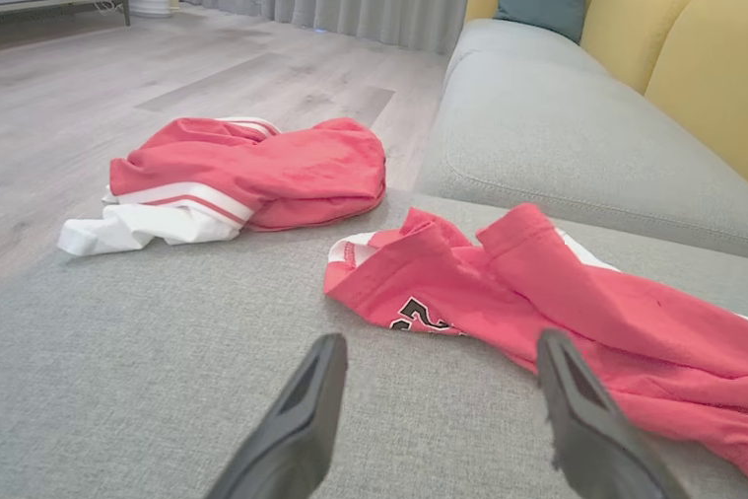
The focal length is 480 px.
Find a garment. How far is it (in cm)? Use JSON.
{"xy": [222, 174], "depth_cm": 32.1}
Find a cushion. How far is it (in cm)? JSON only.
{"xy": [550, 137], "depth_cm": 72.7}
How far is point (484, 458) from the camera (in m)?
0.221
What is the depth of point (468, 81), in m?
1.090
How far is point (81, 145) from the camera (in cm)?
124.7
